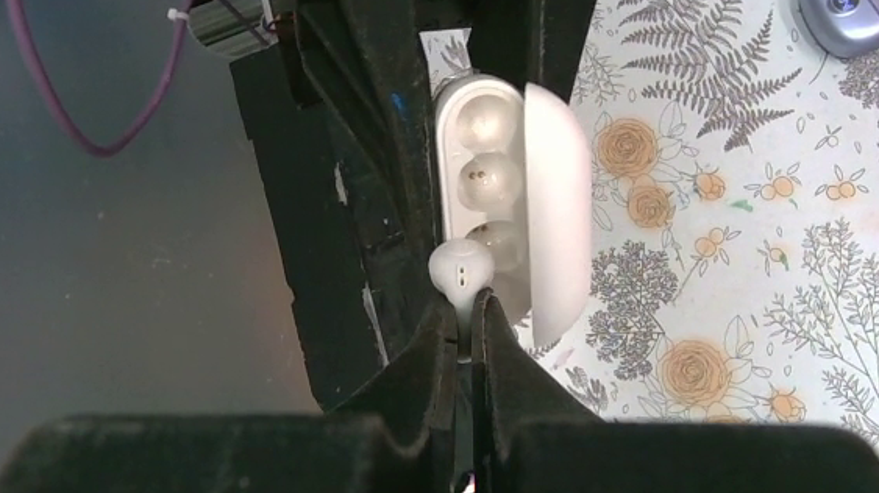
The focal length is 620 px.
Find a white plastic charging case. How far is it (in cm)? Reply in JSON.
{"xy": [512, 152], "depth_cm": 14.9}
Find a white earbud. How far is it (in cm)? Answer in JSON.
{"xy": [461, 266], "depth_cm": 14.0}
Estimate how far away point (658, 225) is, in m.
0.389
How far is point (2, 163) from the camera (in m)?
0.479
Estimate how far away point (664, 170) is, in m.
0.393
